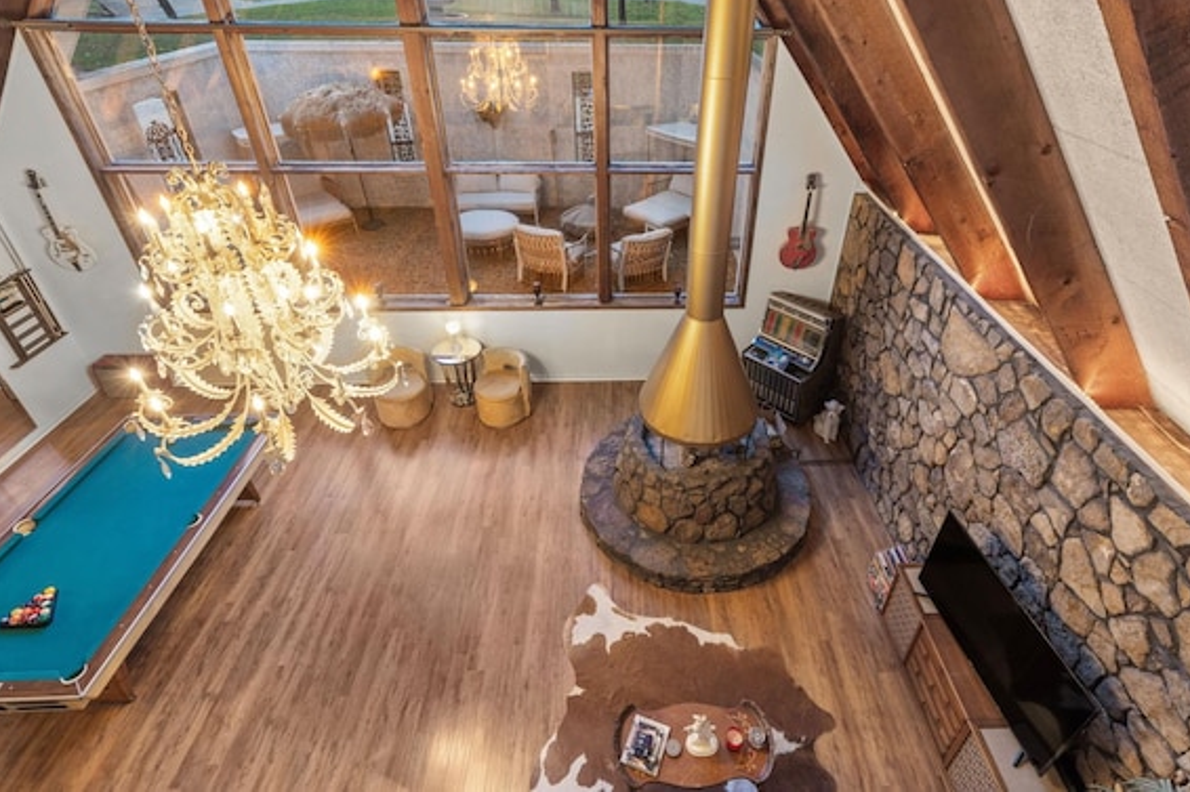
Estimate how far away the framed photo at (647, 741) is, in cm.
313.5
